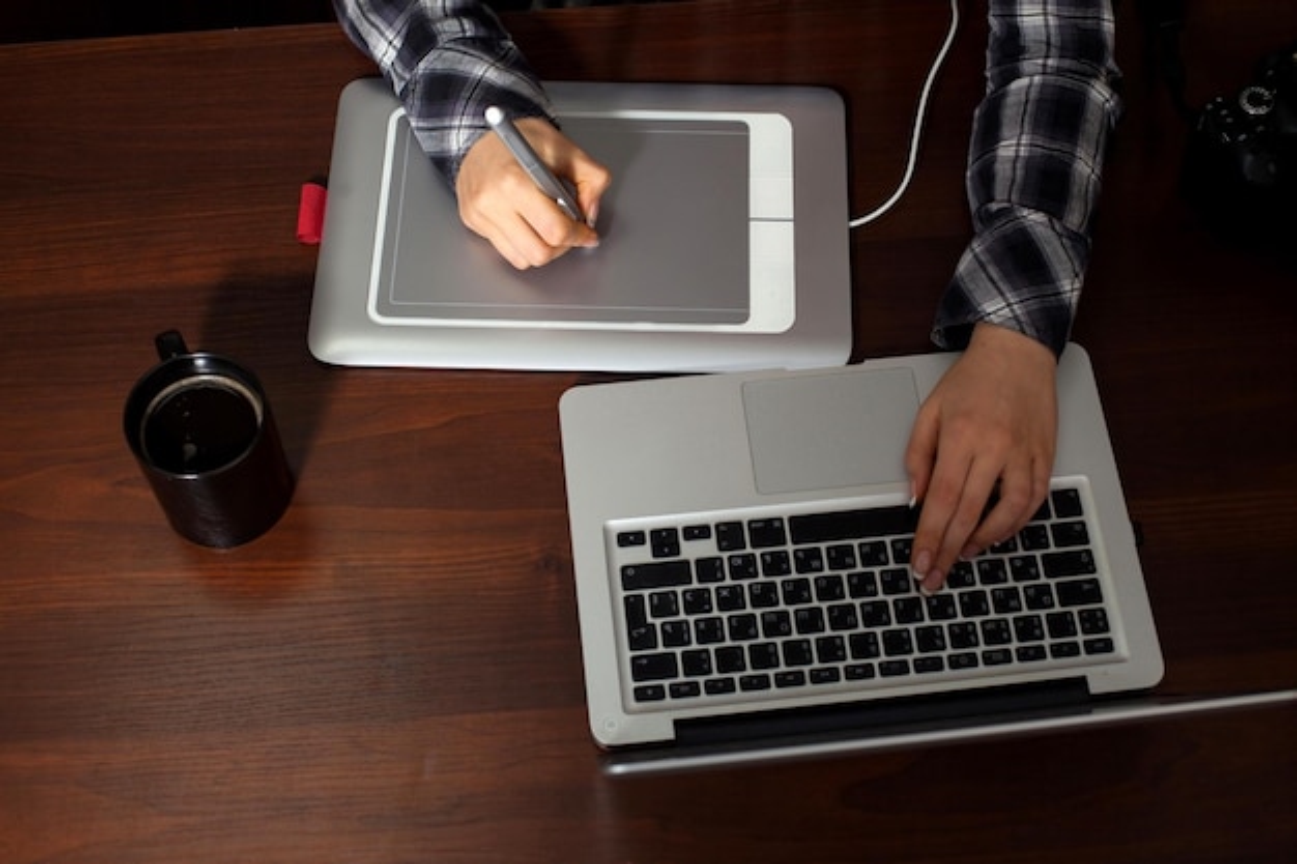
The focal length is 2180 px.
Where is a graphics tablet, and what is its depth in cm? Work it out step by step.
Pixel: (653, 266)
Opposite edges: (318, 270), (844, 220)
Apparent size = √((844 - 318)² + (270 - 220)²) = 528 px
Physical size ≈ 32.2 cm
Depth = focal length × physical size / apparent size = 2180 × 32.2 / 528 = 132.9 cm
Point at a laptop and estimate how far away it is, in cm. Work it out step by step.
Pixel: (827, 581)
Opposite edges: (572, 537), (1287, 693)
Apparent size = √((1287 - 572)² + (693 - 537)²) = 732 px
Physical size ≈ 41.9 cm
Depth = focal length × physical size / apparent size = 2180 × 41.9 / 732 = 124.8 cm
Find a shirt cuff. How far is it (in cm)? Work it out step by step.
Pixel: (1016, 280)
Opposite edges: (933, 334), (1084, 237)
Apparent size = √((1084 - 933)² + (334 - 237)²) = 179 px
Physical size ≈ 10.9 cm
Depth = focal length × physical size / apparent size = 2180 × 10.9 / 179 = 132.7 cm
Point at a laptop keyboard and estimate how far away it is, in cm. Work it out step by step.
Pixel: (850, 603)
Opposite edges: (622, 612), (1103, 591)
Apparent size = √((1103 - 622)² + (612 - 591)²) = 481 px
Physical size ≈ 27.5 cm
Depth = focal length × physical size / apparent size = 2180 × 27.5 / 481 = 124.6 cm
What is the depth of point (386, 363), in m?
1.31
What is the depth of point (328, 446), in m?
1.29
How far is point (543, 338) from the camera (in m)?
1.30
